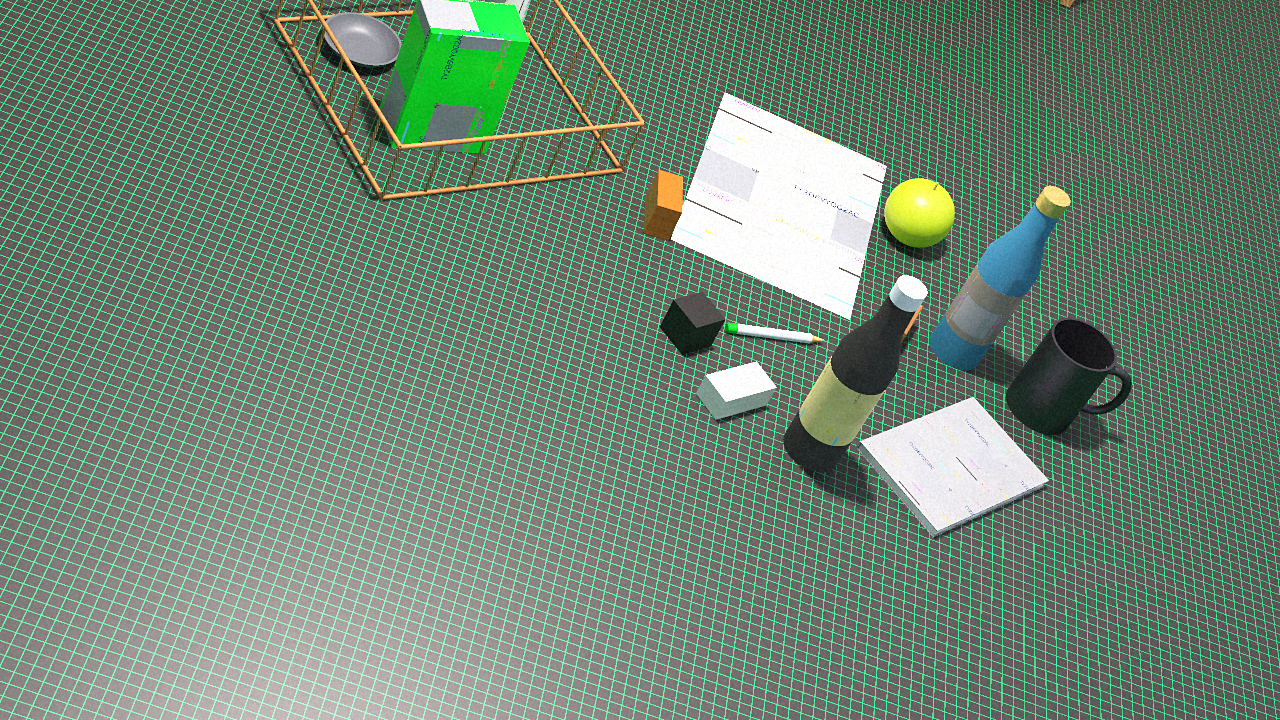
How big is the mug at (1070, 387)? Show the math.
True size ≈ 12.3 cm
Opposite edges: (1039, 432), (1106, 337)
Size in pixels = √((1106 - 1039)² + (432 - 337)²) = 116 px
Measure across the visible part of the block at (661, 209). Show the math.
True size ≈ 7.1 cm
Opposite edges: (654, 236), (672, 174)
Size in pixels = √((672 - 654)² + (236 - 174)²) = 65 px
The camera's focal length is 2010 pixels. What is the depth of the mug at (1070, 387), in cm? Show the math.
Depth = focal length · true size / size in pixels = 2010 · 12.3 / 116 = 213.1 cm
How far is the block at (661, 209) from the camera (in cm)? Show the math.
Depth = focal length · true size / size in pixels = 2010 · 7.1 / 65 = 219.6 cm
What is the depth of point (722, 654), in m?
1.766
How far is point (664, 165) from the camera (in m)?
2.220
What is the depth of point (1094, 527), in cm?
205.8
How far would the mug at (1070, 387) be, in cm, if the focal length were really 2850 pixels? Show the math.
Depth = focal length · true size / size in pixels = 2850 · 12.3 / 116 = 302.2 cm
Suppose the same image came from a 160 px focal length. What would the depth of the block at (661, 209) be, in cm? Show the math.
Depth = focal length · true size / size in pixels = 160 · 7.1 / 65 = 17.5 cm
